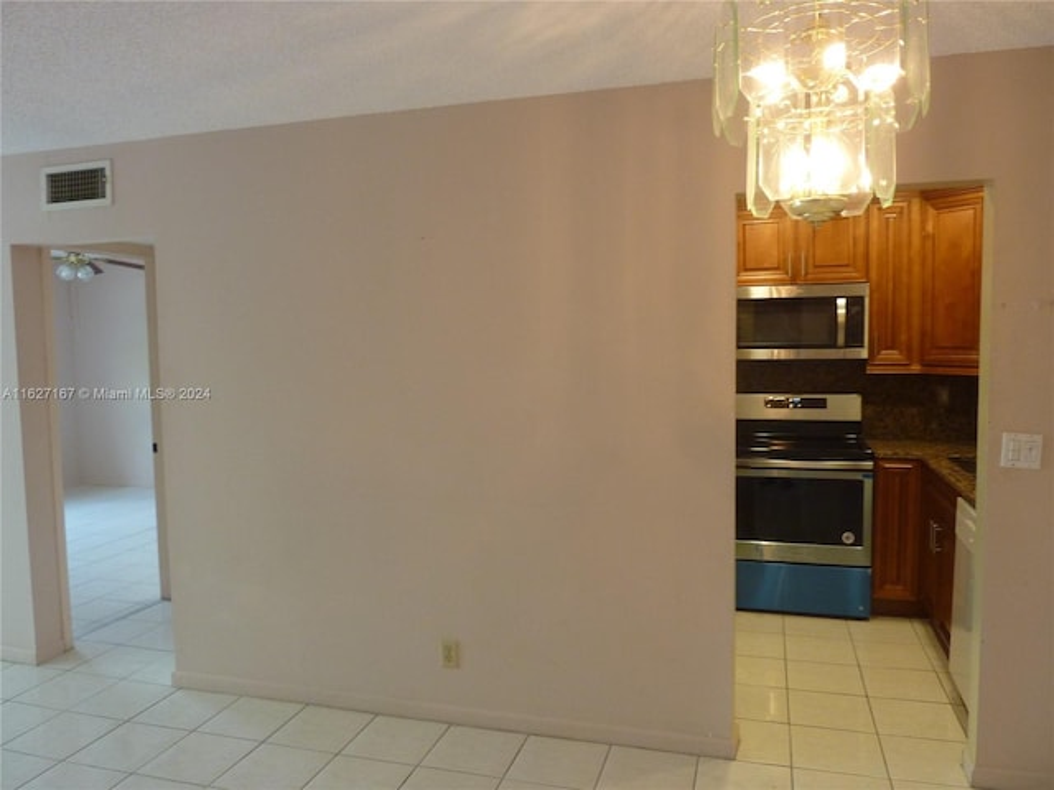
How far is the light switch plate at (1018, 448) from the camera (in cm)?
233.6
